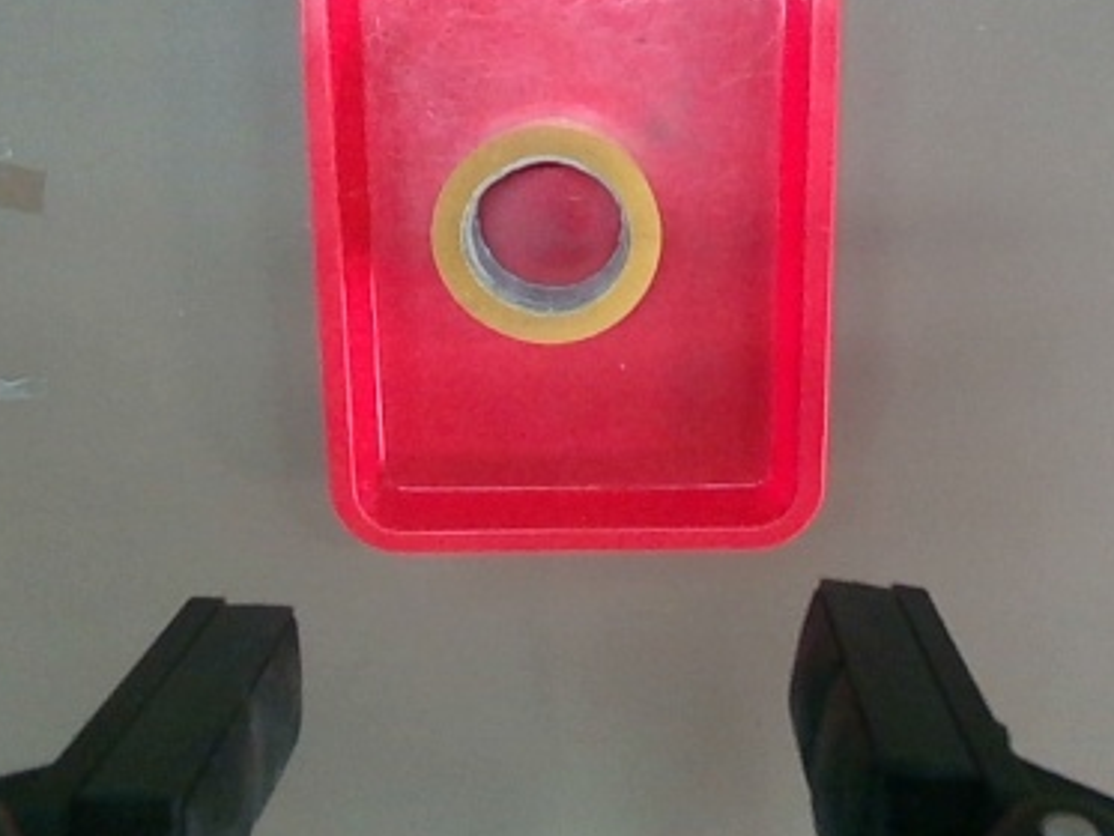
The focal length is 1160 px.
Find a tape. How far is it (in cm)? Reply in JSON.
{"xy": [533, 312], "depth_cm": 59.5}
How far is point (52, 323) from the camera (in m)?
0.625
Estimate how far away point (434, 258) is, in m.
0.575
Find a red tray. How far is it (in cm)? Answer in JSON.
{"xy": [571, 111], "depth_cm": 60.5}
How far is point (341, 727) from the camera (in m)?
0.675
